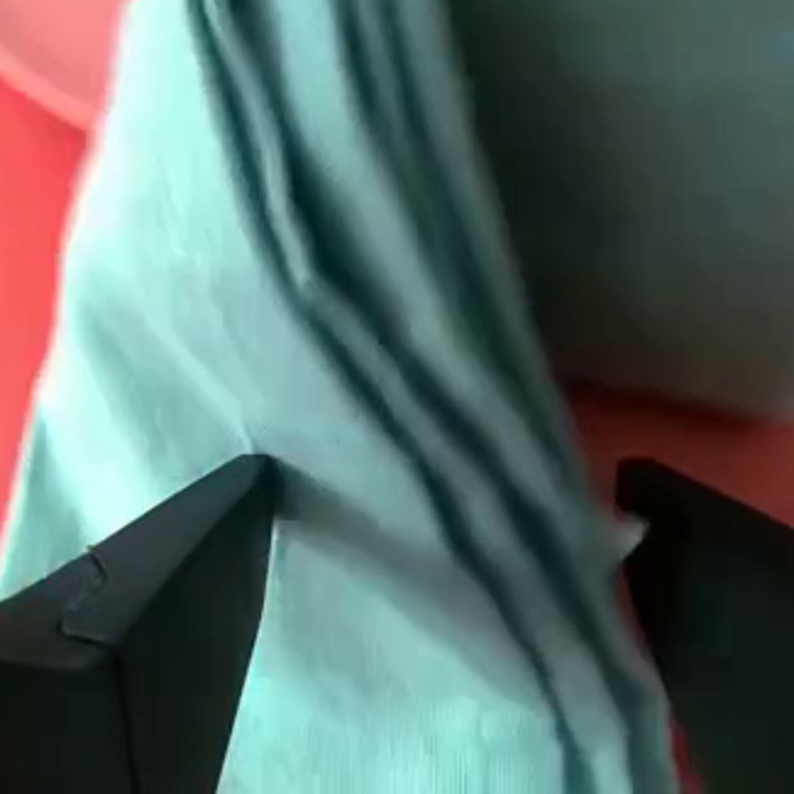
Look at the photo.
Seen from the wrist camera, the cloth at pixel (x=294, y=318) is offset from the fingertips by 2.1 centimeters to the left.
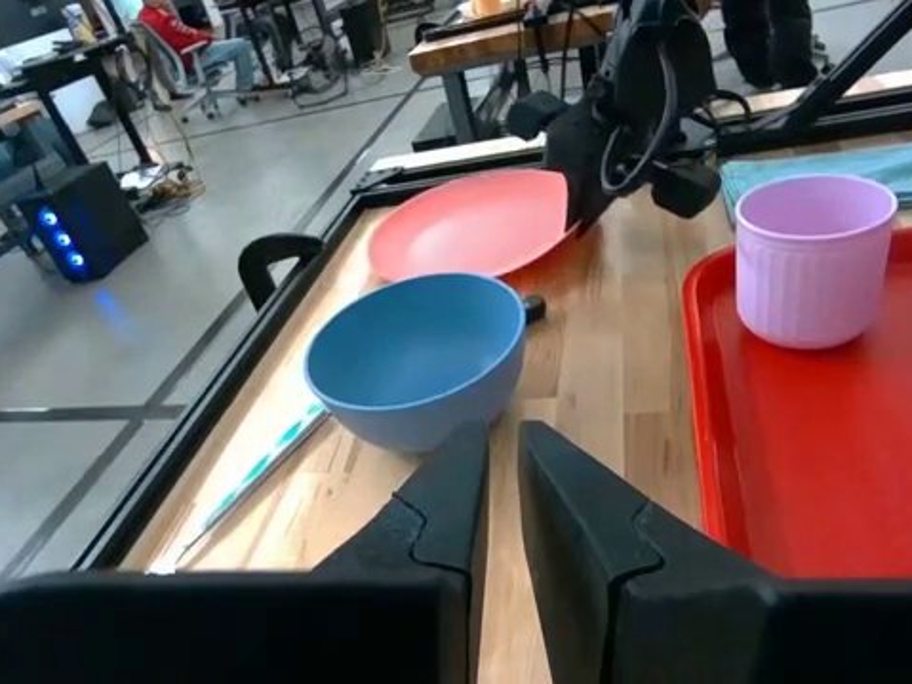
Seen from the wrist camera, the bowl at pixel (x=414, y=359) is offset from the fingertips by 4.2 centimeters to the left.
